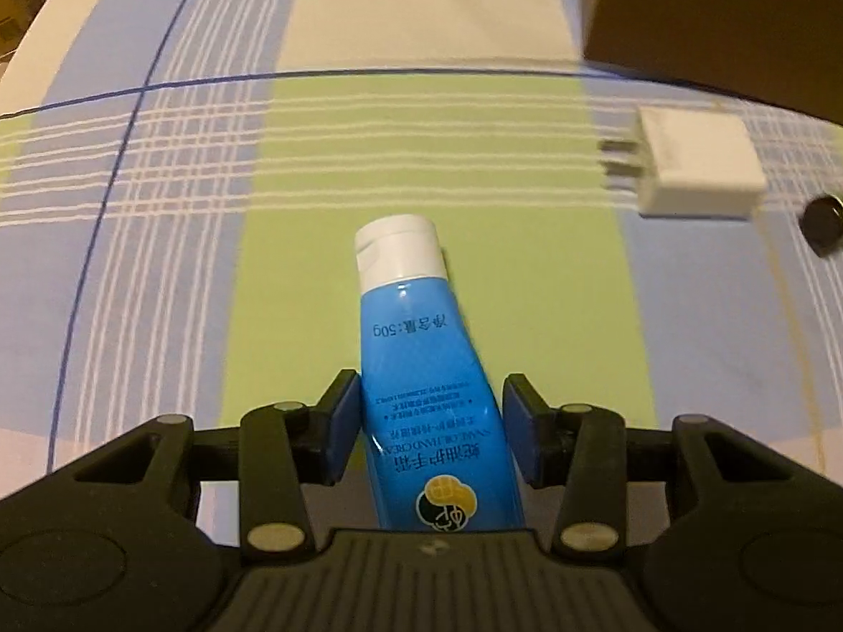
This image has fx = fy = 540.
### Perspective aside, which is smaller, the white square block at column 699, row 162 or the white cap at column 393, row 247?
white cap

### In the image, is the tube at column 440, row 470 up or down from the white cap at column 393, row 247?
down

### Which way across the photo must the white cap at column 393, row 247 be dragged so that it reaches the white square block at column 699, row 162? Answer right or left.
right

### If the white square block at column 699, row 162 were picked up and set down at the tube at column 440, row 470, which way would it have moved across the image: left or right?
left

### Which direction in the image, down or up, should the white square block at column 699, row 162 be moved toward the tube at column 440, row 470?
down

